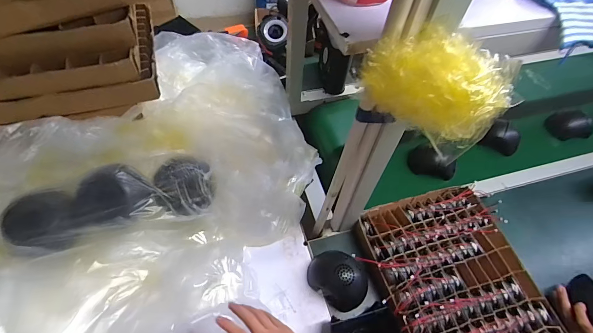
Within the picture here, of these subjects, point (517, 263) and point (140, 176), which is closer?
point (140, 176)

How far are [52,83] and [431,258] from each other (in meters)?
0.827

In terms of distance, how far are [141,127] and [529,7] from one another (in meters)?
0.738

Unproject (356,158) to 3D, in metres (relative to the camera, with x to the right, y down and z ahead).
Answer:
(0.099, -0.013, 0.520)

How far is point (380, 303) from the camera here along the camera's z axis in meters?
0.636

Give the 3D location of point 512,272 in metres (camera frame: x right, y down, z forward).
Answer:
(0.474, 0.233, 0.693)

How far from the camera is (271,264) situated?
71.3 centimetres

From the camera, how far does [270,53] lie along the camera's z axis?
103.5 cm

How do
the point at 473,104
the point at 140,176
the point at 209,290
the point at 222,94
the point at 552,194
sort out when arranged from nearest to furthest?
the point at 473,104 < the point at 209,290 < the point at 140,176 < the point at 222,94 < the point at 552,194

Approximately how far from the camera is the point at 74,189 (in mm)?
612

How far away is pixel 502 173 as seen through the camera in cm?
93.6

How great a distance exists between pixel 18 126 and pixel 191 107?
12.35 inches

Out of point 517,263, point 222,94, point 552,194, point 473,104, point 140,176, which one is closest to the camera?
point 473,104

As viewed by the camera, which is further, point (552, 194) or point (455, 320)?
point (552, 194)

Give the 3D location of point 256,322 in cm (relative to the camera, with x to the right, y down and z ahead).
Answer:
(-6.2, 24.3, 49.2)

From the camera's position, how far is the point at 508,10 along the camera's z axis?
43.1 centimetres

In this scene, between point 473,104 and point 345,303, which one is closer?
point 473,104

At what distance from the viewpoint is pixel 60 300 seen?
0.507 m

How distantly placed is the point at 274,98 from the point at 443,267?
23.64 inches

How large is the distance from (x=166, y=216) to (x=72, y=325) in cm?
22.3

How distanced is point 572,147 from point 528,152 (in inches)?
5.59

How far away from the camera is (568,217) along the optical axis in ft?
2.948

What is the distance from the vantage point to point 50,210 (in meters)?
0.593
